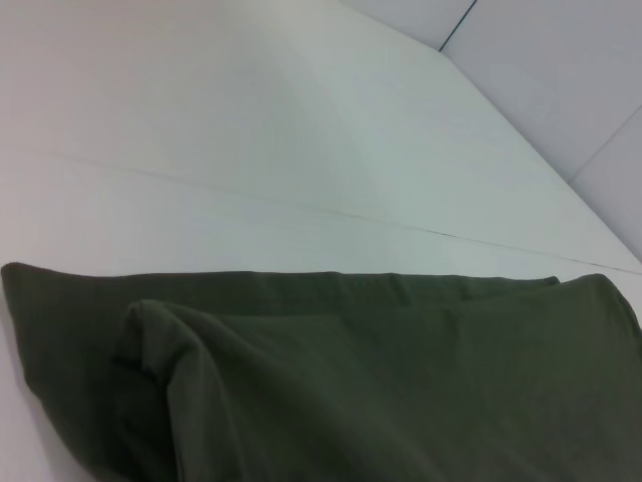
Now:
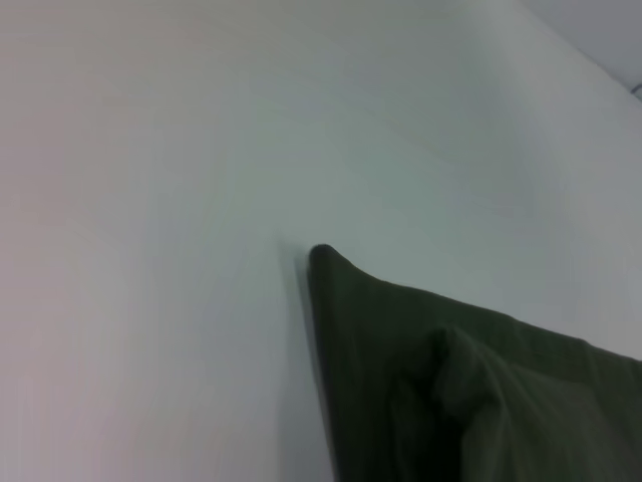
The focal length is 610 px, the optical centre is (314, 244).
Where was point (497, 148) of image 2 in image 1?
[300, 164]
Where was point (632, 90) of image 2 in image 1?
[439, 49]
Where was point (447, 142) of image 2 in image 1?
[245, 176]
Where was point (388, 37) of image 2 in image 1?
[165, 78]
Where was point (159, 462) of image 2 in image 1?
out of view
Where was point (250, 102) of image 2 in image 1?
out of view
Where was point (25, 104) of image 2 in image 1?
out of view
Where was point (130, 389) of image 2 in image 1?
out of view
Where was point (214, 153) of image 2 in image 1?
out of view
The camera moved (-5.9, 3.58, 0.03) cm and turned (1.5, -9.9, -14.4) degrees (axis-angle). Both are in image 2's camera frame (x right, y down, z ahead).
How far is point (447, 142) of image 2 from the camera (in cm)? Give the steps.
In image 1: (245, 176)
Lens distortion: small
With the camera's turn undone = (245, 176) rotated by (-1.5, 9.9, 14.4) degrees = (367, 190)
Parallax in x = 367 - 447 = -80 px
Pixels from centre = 367 - 314 = 53 px
Depth = (focal length * move right - pixels from centre * move ahead) / parallax = (610 * (-5.9) - 53 * 0.03) / (-80) = (-3599 - 1.59) / (-80) = -3600.59 / (-80) = 45.0 cm
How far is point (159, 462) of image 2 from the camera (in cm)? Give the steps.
In image 1: out of view, so can't triangulate
Depth by eye ~ 17.2 cm
